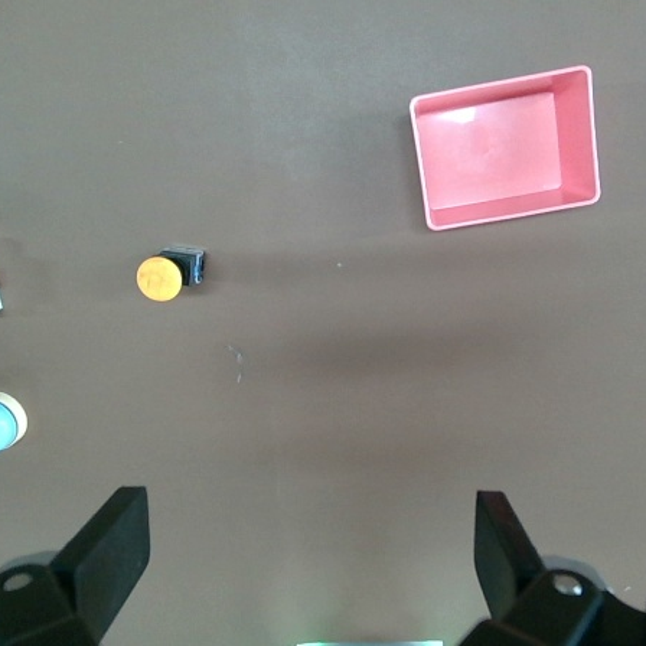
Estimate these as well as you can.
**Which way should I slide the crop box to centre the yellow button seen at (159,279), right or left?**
left

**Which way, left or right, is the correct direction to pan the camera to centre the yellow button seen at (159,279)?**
left

